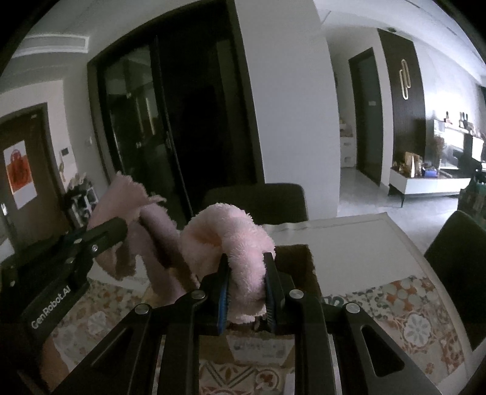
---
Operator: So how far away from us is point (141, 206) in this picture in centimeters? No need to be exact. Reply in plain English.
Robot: Point (141, 206) appears at a camera distance of 13cm.
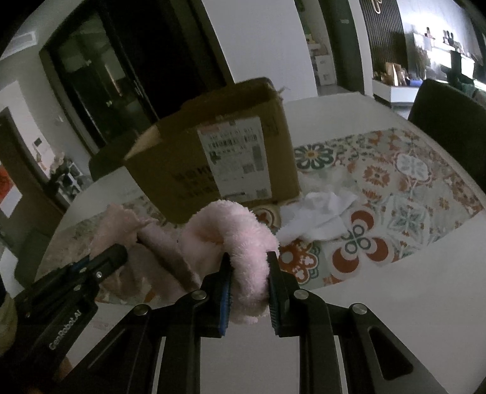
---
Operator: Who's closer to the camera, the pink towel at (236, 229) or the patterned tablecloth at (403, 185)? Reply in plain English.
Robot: Depth-wise, of the pink towel at (236, 229) and the patterned tablecloth at (403, 185), the nearer is the pink towel.
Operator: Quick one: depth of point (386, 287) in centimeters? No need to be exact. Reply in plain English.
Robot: Point (386, 287) sits 15cm from the camera.
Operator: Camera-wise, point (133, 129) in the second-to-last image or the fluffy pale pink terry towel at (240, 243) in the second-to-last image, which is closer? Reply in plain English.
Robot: Of point (133, 129) in the second-to-last image and the fluffy pale pink terry towel at (240, 243) in the second-to-last image, the shallower in depth is the fluffy pale pink terry towel at (240, 243) in the second-to-last image.
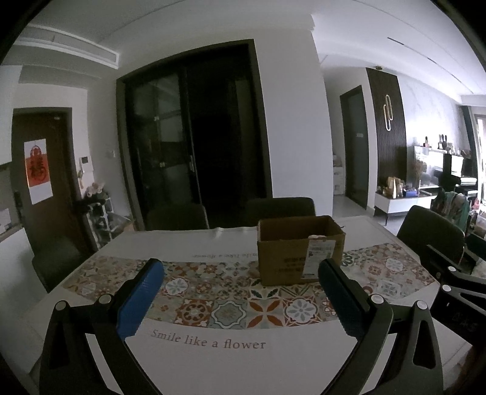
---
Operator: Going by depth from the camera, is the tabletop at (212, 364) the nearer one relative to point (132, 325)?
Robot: nope
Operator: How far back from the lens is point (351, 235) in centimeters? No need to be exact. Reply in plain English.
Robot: From the lens, point (351, 235) is about 69cm away.
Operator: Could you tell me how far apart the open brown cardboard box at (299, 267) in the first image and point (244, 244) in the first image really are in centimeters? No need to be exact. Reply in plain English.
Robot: The real-world distance between the open brown cardboard box at (299, 267) in the first image and point (244, 244) in the first image is approximately 22cm.
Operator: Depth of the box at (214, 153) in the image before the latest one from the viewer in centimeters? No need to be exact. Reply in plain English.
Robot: From where the picture was taken, the box at (214, 153) in the image before the latest one is about 24cm away.
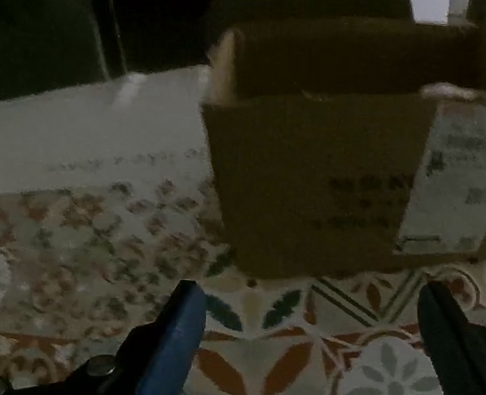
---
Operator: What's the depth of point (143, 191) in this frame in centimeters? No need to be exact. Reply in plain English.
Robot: The distance from the camera to point (143, 191) is 42cm.
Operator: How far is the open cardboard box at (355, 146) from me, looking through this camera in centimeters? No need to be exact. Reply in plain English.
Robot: The scene depth at the open cardboard box at (355, 146) is 22cm.
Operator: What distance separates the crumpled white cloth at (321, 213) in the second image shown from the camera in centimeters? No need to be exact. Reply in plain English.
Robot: From the lens, the crumpled white cloth at (321, 213) in the second image shown is about 25cm away.
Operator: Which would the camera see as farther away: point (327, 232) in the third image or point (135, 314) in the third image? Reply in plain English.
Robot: Of point (327, 232) in the third image and point (135, 314) in the third image, the one sitting further away is point (327, 232) in the third image.
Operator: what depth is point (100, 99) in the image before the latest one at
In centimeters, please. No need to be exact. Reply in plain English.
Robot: In camera coordinates, point (100, 99) in the image before the latest one has a depth of 149cm.
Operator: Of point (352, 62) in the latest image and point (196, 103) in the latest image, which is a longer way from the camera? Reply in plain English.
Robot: For point (352, 62) in the latest image versus point (196, 103) in the latest image, the deeper object is point (196, 103) in the latest image.
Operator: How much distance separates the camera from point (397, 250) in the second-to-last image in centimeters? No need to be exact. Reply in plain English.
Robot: The scene depth at point (397, 250) in the second-to-last image is 51cm.
